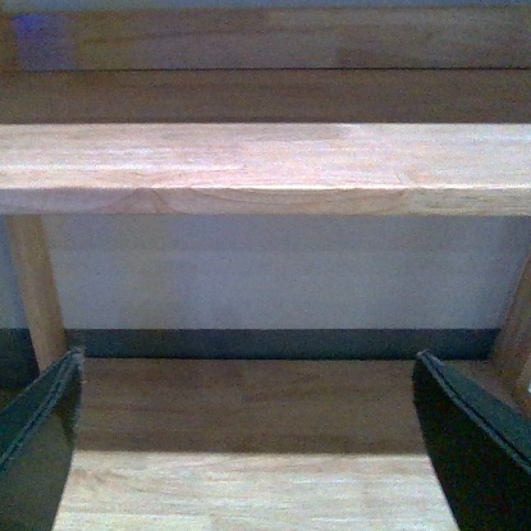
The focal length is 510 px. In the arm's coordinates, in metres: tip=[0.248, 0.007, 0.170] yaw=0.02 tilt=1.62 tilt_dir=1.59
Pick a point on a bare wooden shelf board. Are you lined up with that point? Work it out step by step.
Bare wooden shelf board: at (229, 163)
Where the gripper would land if it went straight down: (241, 508)
Error right in the picture ≈ 0.007 m (as if seen from straight overhead; perspective puts the point's pixel left of the landing spot)
Error up in the picture ≈ 0.211 m
Picture right, in the arm's axes = (cos(yaw), sin(yaw)) = (cos(0.02), sin(0.02)) = (1.000, 0.020)
Picture up, in the arm's axes = (-sin(yaw), cos(yaw)) = (-0.020, 1.000)
Move = error right × picture right + error up × picture up = 0.007 × (1.000, 0.020) + 0.211 × (-0.020, 1.000) = (0.003, 0.211) m
Goal = tip + move = (0.248, 0.007) + (0.003, 0.211) = (0.251, 0.218) m
Length of the move = √(0.003² + 0.211²) = 0.211 m
Lined up (within 0.02 m)? 0.211 ≥ 0.02, so no
